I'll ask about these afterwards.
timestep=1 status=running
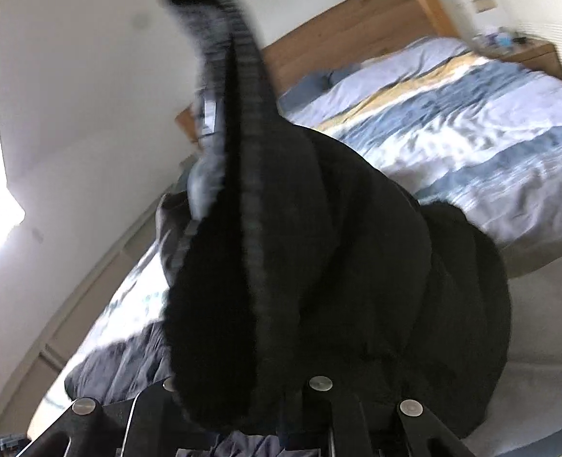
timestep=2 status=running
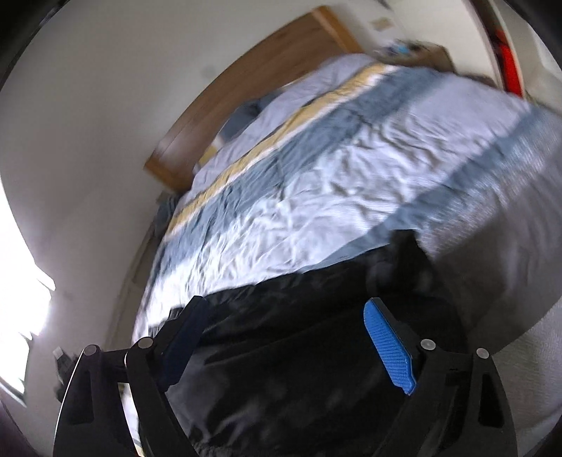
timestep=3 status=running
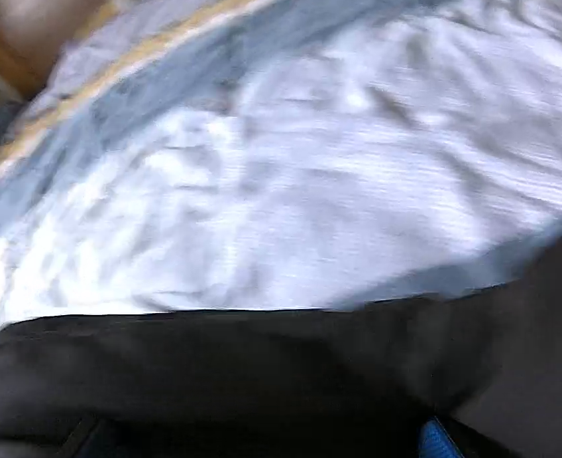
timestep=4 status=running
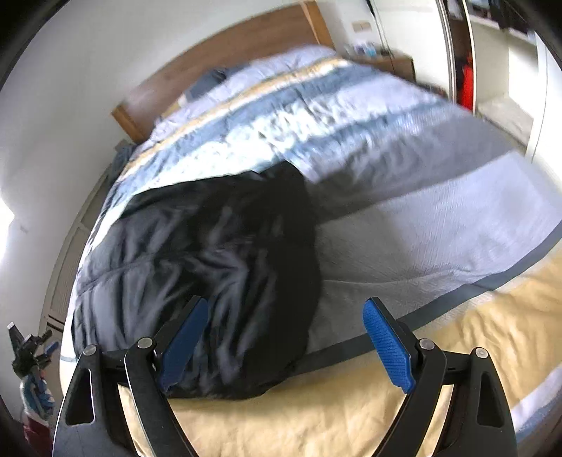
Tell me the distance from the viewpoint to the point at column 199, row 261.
0.7 feet
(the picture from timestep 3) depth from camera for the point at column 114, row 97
2.3 feet
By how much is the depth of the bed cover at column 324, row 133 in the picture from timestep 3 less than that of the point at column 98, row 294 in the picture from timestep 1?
3.7 feet
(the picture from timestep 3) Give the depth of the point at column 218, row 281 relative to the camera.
0.8 feet
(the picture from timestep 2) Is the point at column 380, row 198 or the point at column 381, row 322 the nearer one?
the point at column 381, row 322
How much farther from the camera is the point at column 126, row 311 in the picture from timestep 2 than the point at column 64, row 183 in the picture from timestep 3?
2.2 feet
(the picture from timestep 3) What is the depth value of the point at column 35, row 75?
4.3 feet
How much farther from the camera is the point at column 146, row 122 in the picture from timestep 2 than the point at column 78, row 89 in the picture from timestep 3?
0.8 feet
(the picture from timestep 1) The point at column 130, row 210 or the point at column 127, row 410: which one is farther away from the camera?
the point at column 130, row 210
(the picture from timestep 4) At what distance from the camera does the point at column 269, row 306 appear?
0.6 feet
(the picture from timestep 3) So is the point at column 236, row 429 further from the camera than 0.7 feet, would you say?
nope
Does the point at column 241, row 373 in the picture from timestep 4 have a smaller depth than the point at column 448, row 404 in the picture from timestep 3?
nope
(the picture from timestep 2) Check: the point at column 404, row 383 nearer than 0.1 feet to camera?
nope
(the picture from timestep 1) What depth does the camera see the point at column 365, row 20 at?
4.3 feet
